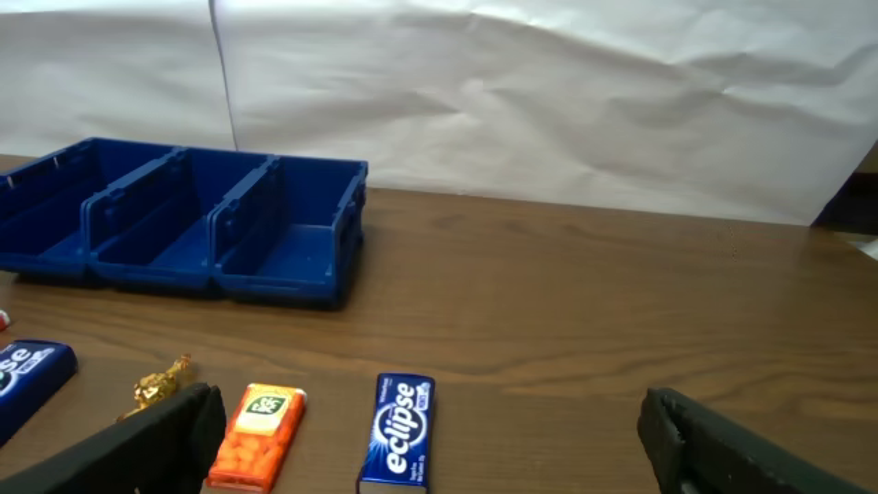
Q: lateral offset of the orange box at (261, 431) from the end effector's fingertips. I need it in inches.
4.1 in to the left

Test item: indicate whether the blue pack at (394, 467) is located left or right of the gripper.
left

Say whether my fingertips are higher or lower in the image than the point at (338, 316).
lower

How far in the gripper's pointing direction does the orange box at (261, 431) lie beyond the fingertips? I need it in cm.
10.3 cm

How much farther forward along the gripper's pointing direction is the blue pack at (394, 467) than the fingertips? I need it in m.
0.085 m

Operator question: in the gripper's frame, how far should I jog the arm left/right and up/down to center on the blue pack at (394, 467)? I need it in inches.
1.0 in to the left; 5.7 in down

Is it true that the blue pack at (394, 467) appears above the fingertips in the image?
no

